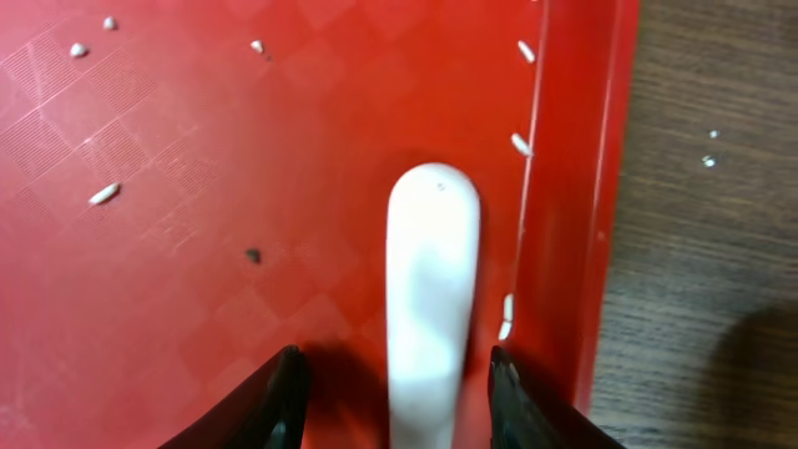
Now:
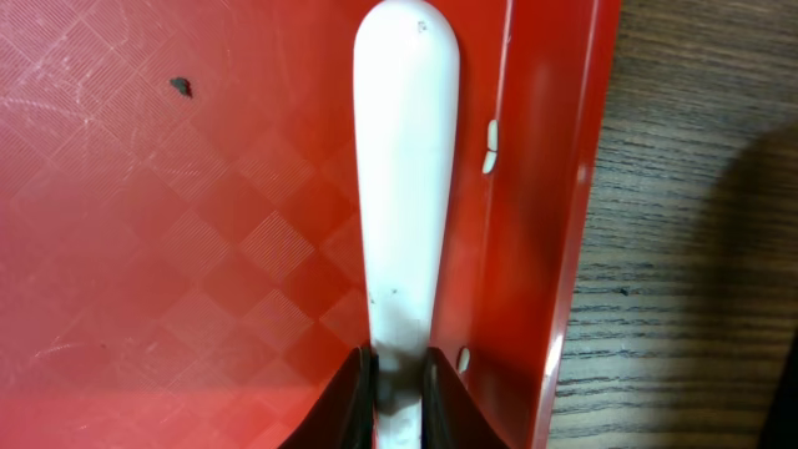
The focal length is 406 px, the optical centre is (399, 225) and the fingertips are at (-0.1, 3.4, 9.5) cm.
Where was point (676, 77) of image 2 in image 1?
[666, 263]
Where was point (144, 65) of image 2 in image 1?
[228, 237]
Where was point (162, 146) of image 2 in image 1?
[230, 303]
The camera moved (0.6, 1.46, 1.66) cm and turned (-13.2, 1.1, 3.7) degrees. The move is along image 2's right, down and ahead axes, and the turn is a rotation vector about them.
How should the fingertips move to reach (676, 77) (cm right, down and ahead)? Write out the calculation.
Match in image 1: (666, 263)
Lens distortion: small
Without the rotation = (666, 263) rotated by (13.2, -1.1, -3.7) degrees = (656, 152)
Disparity in y = 152 - 77 = 75 px
Pixels from centre = 152 - 225 = -73 px
Depth = (focal length · move down - pixels from centre · move ahead) / disparity = (406 · 1.46 - (-73) · 1.66) / 75 = (592.76 - (-121.18)) / 75 = 713.94 / 75 = 9.5 cm
Right of the camera = (x - centre x) · depth / focal length = (676 - 399) · 9.5 / 406 = 6.5 cm
Down from the camera = (y - centre y) · depth / focal length = (77 - 225) · 9.5 / 406 = -3.5 cm
Offset = (right, down, depth) - fingertips = (6.5, -3.5, 9.5) - (-0.1, 3.4, 9.5) = (6.6, -6.9, 0.0) cm
Between the fingers? no
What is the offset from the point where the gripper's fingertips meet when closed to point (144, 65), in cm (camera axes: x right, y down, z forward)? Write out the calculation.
Match in image 1: (228, 237)
Lens distortion: small
Without the rotation = (228, 237) rotated by (13.2, -1.1, -3.7) degrees = (214, 154)
Disparity in y = 154 - 65 = 89 px
Pixels from centre = 154 - 225 = -71 px
Depth = (focal length · move down - pixels from centre · move ahead) / disparity = (406 · 1.46 - (-71) · 1.66) / 89 = (592.76 - (-117.86)) / 89 = 710.62 / 89 = 8.0 cm
Right of the camera = (x - centre x) · depth / focal length = (144 - 399) · 8.0 / 406 = -5.0 cm
Down from the camera = (y - centre y) · depth / focal length = (65 - 225) · 8.0 / 406 = -3.2 cm
Offset = (right, down, depth) - fingertips = (-5.0, -3.2, 8.0) - (-0.1, 3.4, 9.5) = (-4.9, -6.6, -1.5) cm
Between the fingers? no
